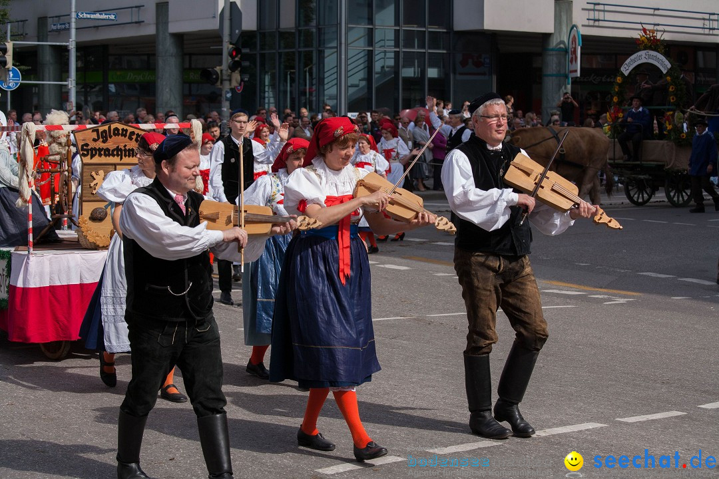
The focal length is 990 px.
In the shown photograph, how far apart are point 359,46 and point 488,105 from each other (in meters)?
25.3

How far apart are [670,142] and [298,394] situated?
15599 millimetres

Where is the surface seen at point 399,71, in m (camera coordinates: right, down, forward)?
(1.27, -5.30, 31.34)

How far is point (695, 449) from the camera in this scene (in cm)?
559

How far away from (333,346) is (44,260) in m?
3.28

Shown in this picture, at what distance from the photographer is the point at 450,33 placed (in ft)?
105

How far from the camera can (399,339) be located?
29.2 ft

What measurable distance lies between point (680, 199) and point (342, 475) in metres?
17.8

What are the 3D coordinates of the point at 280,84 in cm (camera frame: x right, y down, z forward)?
(-256, -502, 3228)

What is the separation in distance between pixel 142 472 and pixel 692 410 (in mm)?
3618

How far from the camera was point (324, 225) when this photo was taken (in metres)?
5.27

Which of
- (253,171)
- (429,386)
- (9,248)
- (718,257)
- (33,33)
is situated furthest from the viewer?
(33,33)

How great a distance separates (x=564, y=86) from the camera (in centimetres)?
3359

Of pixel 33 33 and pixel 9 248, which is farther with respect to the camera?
pixel 33 33

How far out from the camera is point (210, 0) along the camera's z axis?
3334cm

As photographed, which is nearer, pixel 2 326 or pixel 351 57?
pixel 2 326

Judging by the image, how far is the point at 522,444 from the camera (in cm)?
568

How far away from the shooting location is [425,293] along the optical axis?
1136 cm

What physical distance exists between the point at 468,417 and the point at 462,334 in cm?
286

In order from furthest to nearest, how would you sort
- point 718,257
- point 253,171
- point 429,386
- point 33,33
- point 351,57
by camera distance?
point 33,33
point 351,57
point 718,257
point 253,171
point 429,386

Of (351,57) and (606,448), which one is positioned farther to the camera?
(351,57)

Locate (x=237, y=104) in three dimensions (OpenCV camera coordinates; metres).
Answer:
(-2.88, -3.19, 23.44)

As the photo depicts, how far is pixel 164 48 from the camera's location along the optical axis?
35.8m
